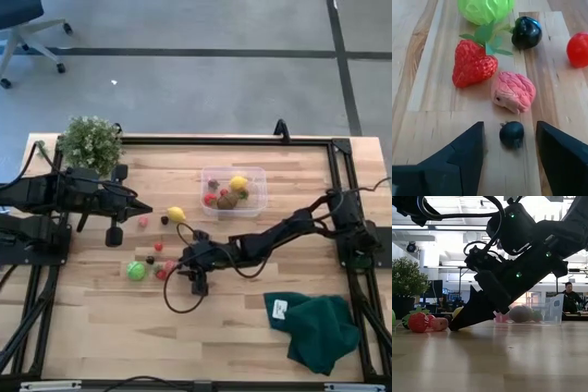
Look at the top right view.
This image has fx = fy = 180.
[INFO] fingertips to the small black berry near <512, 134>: 0.3 inches
